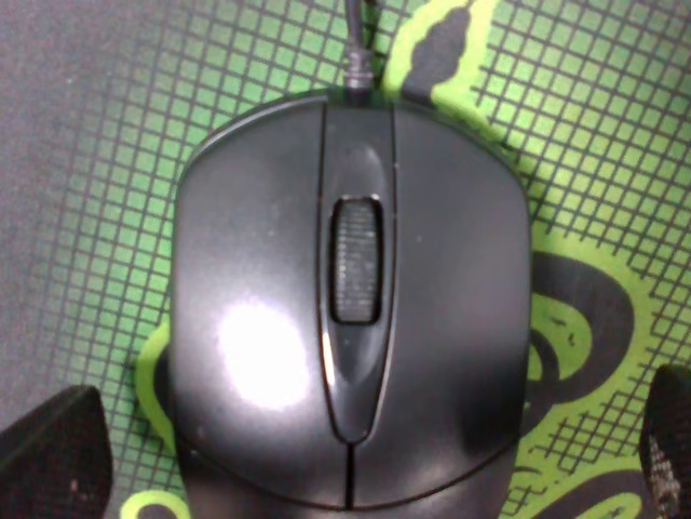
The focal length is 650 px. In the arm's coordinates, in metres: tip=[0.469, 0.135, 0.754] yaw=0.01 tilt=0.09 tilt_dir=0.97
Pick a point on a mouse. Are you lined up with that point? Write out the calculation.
Mouse: pixel (351, 283)
Where the gripper would land: (369, 422)
Error right in the image ≈ -0.004 m
Error up in the image ≈ 0.034 m
Image right, in the arm's axes = (cos(yaw), sin(yaw)) = (cos(0.01), sin(0.01)) = (1.000, 0.010)
Image up, in the arm's axes = (-sin(yaw), cos(yaw)) = (-0.010, 1.000)
Move = error right · image right + error up · image up = -0.004 · (1.000, 0.010) + 0.034 · (-0.010, 1.000) = (-0.004, 0.034) m
Target = tip + move = (0.469, 0.135) + (-0.004, 0.034) = (0.465, 0.169) m
Length of the move = √((-0.004)² + 0.034²) = 0.034 m
Lined up (within 0.02 m)? 0.034 ≥ 0.02, so no
